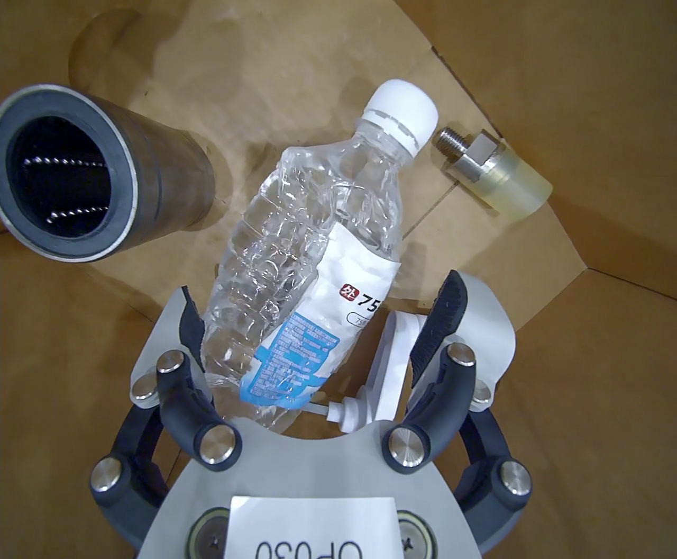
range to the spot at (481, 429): 0.068 meters
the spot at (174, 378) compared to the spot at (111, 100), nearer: The spot at (174, 378)
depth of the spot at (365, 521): 0.047 meters
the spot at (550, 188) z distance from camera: 0.115 meters
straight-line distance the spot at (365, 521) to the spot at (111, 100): 0.192 meters
